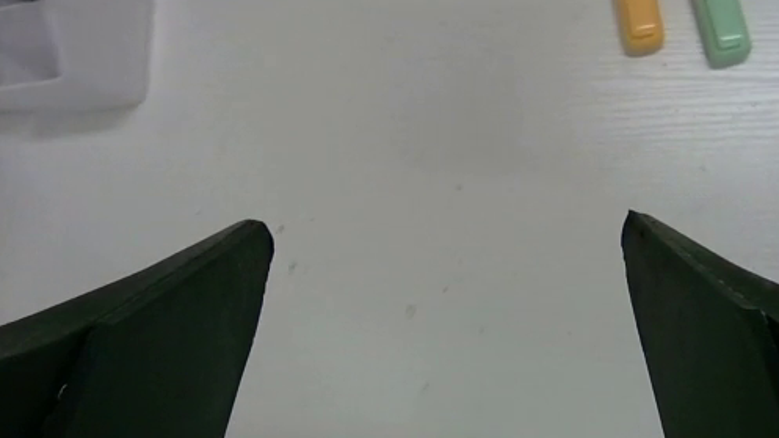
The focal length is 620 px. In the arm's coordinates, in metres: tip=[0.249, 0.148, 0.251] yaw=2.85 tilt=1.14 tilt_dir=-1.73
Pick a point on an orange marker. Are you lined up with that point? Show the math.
Orange marker: at (637, 0)
Spot straight below the gripper: (573, 273)
Gap right in the picture ≈ 0.050 m
Gap up in the picture ≈ 0.155 m
Picture right, in the arm's axes = (cos(yaw), sin(yaw)) = (cos(2.85), sin(2.85)) = (-0.958, 0.287)
Picture up, in the arm's axes = (-sin(yaw), cos(yaw)) = (-0.287, -0.958)
Move = gap right × picture right + gap up × picture up = 0.050 × (-0.958, 0.287) + 0.155 × (-0.287, -0.958) = (-0.092, -0.134) m
New position = tip + move = (0.249, 0.148) + (-0.092, -0.134) = (0.157, 0.014) m
Length of the move = √((-0.092)² + (-0.134)²) = 0.163 m
Lined up (within 0.02 m)? 0.163 ≥ 0.02, so no
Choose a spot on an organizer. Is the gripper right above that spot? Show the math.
Organizer: at (68, 51)
Spot straight below the gripper: (573, 273)
Gap right in the picture ≈ -0.313 m
Gap up in the picture ≈ 0.149 m
Picture right, in the arm's axes = (cos(yaw), sin(yaw)) = (cos(2.85), sin(2.85)) = (-0.958, 0.287)
Picture up, in the arm's axes = (-sin(yaw), cos(yaw)) = (-0.287, -0.958)
Move = gap right × picture right + gap up × picture up = -0.313 × (-0.958, 0.287) + 0.149 × (-0.287, -0.958) = (0.257, -0.233) m
New position = tip + move = (0.249, 0.148) + (0.257, -0.233) = (0.506, -0.085) m
Length of the move = √(0.257² + (-0.233)²) = 0.347 m
Lined up (within 0.02 m)? 0.347 ≥ 0.02, so no
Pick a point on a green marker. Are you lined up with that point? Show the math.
Green marker: at (723, 29)
Spot straight below the gripper: (573, 273)
Gap right in the picture ≈ 0.094 m
Gap up in the picture ≈ 0.131 m
Picture right, in the arm's axes = (cos(yaw), sin(yaw)) = (cos(2.85), sin(2.85)) = (-0.958, 0.287)
Picture up, in the arm's axes = (-sin(yaw), cos(yaw)) = (-0.287, -0.958)
Move = gap right × picture right + gap up × picture up = 0.094 × (-0.958, 0.287) + 0.131 × (-0.287, -0.958) = (-0.128, -0.099) m
New position = tip + move = (0.249, 0.148) + (-0.128, -0.099) = (0.121, 0.049) m
Length of the move = √((-0.128)² + (-0.099)²) = 0.162 m
Lined up (within 0.02 m)? 0.162 ≥ 0.02, so no
